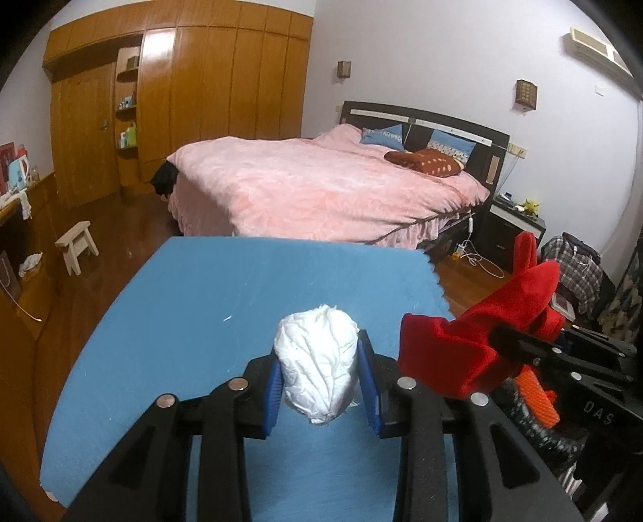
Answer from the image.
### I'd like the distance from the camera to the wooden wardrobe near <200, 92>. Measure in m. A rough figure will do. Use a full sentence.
The wooden wardrobe near <200, 92> lies at roughly 2.0 m from the camera.

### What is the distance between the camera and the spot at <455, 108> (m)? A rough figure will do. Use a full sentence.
The distance between the camera and the spot at <455, 108> comes out to 1.6 m.

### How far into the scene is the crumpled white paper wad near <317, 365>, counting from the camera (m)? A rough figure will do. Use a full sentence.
The z-distance from the camera to the crumpled white paper wad near <317, 365> is 0.1 m.

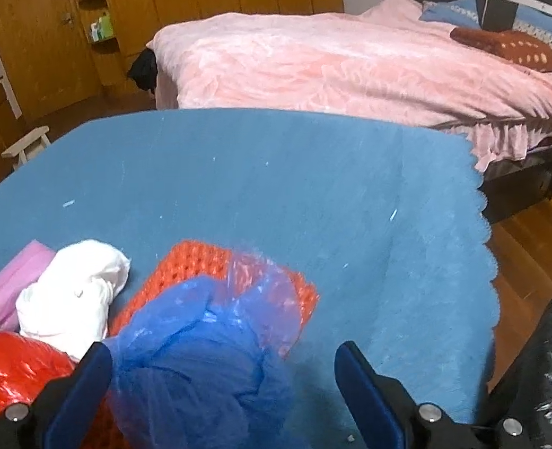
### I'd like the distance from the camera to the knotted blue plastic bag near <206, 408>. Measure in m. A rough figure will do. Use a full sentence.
The knotted blue plastic bag near <206, 408> lies at roughly 0.1 m from the camera.

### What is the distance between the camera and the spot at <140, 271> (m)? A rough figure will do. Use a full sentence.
The distance between the camera and the spot at <140, 271> comes out to 0.2 m.

